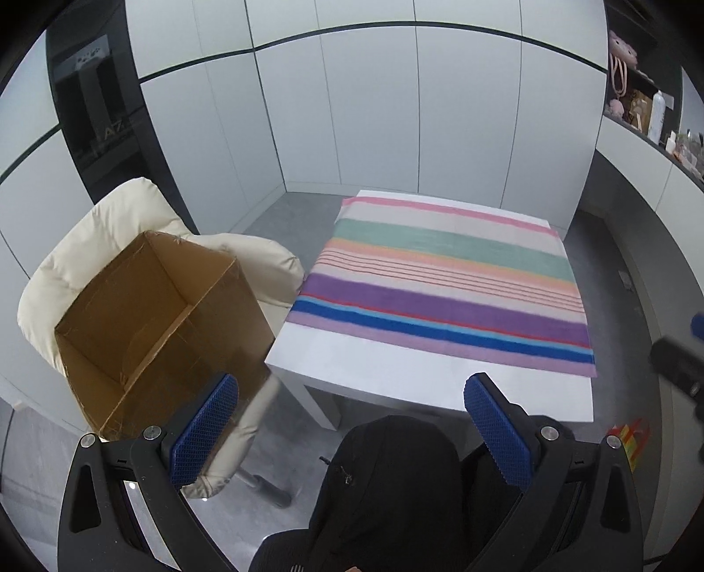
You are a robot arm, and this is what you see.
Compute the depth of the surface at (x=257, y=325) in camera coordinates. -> 376mm
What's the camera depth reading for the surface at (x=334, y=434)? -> 728mm
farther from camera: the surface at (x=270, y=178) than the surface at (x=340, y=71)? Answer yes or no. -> yes
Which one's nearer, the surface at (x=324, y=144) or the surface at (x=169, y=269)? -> the surface at (x=169, y=269)
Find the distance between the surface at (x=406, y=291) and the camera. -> 466mm
